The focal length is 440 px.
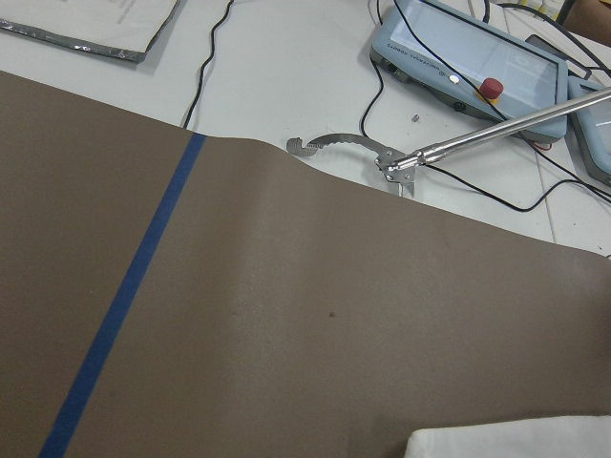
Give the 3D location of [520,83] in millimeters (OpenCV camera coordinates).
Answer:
(319, -220, 658)

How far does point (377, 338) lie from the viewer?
0.909 feet

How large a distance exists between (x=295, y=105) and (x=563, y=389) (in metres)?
0.41

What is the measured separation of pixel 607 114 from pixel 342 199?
1.933ft

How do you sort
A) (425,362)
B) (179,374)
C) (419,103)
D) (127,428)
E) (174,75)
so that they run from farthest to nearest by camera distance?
(419,103), (174,75), (425,362), (179,374), (127,428)

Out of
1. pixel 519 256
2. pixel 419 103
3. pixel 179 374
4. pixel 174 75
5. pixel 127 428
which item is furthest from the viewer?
pixel 419 103

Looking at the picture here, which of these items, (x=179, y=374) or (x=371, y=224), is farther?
(x=371, y=224)

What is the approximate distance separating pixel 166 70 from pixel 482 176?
40.8 centimetres

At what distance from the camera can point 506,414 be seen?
272 mm

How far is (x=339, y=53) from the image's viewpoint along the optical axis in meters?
0.63

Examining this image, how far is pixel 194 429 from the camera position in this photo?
22.1cm

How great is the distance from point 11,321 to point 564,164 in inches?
26.30

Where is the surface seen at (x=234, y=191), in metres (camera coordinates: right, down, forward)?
(-0.050, -0.028, 0.310)

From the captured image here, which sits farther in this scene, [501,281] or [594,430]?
[501,281]

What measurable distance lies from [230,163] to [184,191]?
4.2cm

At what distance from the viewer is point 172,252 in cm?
27.3

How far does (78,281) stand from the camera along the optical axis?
9.73 inches

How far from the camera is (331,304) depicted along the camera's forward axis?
0.925ft

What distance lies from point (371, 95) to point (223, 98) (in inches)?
7.97

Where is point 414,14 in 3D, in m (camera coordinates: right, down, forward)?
(0.165, -0.330, 0.674)

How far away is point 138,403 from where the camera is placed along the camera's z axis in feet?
0.73

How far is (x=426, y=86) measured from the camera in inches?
24.35

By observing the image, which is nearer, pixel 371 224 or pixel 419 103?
pixel 371 224
